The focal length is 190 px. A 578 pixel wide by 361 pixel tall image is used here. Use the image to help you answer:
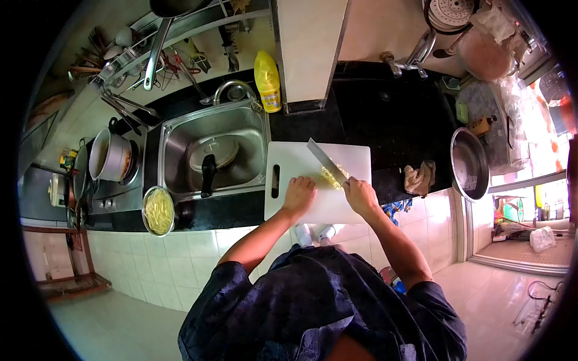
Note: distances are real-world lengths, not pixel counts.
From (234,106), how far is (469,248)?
2.030m

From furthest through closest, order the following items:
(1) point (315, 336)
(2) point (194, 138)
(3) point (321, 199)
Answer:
(3) point (321, 199)
(2) point (194, 138)
(1) point (315, 336)

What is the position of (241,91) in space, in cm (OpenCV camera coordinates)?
(-23.3, -35.3, 64.9)

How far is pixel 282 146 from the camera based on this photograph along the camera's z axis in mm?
620

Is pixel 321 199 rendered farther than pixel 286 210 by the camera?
Yes

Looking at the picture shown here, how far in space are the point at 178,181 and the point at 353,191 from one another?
768mm

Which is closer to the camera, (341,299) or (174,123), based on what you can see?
(341,299)

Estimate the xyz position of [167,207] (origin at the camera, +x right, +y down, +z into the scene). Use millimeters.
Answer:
(-482, 98, 542)

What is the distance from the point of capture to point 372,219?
0.417 metres

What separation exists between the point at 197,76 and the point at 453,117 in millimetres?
1225

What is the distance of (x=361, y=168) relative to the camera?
613 mm

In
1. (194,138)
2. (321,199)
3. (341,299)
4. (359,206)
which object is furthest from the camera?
(321,199)

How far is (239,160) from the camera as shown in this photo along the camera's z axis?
0.845m

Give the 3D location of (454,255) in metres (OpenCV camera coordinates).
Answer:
(1.435, 0.698, 1.157)

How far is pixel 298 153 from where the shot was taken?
0.613 m

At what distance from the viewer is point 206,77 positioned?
0.599 metres

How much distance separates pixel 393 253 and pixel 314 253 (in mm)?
204

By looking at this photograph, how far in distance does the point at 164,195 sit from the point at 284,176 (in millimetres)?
466

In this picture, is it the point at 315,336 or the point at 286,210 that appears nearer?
the point at 315,336

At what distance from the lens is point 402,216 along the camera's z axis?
1296 millimetres

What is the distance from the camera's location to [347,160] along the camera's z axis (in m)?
0.622

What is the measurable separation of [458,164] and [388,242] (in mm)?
549

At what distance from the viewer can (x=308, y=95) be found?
55.0 centimetres
